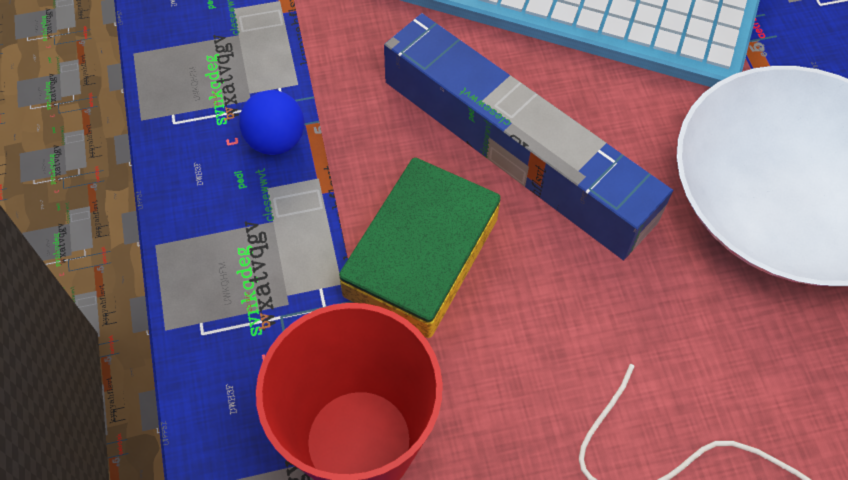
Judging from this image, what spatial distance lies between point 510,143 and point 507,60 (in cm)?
10.3

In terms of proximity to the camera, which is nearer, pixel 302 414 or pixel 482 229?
pixel 302 414

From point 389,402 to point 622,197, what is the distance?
0.187 m

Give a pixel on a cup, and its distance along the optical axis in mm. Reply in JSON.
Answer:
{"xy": [349, 393], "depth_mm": 546}

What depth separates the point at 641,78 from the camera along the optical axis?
666mm

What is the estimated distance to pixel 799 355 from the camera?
565 millimetres

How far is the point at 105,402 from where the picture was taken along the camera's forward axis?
1.438m

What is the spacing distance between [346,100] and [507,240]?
0.510 feet

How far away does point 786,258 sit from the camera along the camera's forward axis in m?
0.591

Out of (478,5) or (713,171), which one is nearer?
(713,171)

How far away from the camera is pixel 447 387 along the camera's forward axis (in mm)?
553

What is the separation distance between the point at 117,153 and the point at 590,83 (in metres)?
1.198

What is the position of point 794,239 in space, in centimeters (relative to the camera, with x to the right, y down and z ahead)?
(23.8, 0.0, 59.9)

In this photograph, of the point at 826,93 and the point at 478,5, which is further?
the point at 478,5

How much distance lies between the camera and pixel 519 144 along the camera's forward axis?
588 mm

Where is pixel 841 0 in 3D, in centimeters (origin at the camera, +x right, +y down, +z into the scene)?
(31.7, -18.2, 70.5)

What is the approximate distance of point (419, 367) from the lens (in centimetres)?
48.3

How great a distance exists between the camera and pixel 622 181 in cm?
57.3
